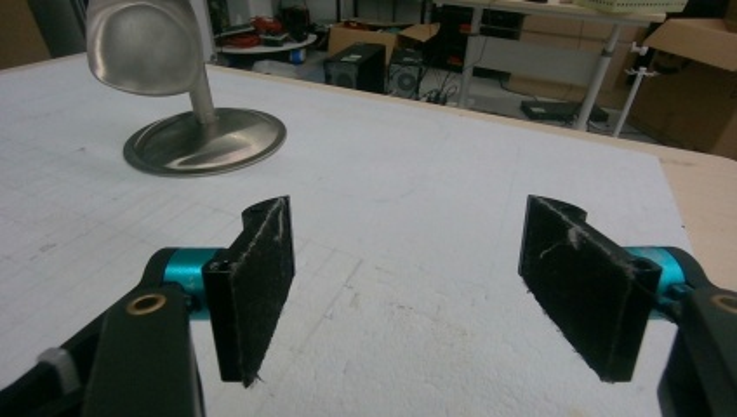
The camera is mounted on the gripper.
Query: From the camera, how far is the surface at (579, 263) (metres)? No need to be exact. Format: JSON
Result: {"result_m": 0.08}
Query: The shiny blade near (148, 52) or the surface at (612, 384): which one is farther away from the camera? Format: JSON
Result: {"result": "shiny blade near (148, 52)"}
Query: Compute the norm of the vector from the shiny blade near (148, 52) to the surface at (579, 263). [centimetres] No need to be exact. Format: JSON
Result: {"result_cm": 31}
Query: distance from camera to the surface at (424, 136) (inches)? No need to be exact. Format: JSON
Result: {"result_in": 15}
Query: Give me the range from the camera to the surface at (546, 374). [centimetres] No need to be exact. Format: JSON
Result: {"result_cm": 17}
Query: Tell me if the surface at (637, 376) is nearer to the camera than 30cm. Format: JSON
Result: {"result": true}
